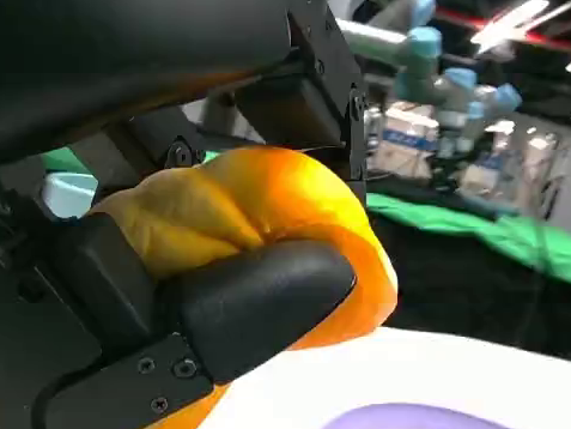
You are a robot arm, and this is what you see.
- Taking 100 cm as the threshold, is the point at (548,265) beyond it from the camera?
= no
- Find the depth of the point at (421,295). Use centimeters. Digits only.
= 70
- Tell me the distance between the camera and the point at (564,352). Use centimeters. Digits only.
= 69
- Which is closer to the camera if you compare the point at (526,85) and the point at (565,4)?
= point at (565,4)
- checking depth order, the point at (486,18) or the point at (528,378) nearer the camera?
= point at (528,378)
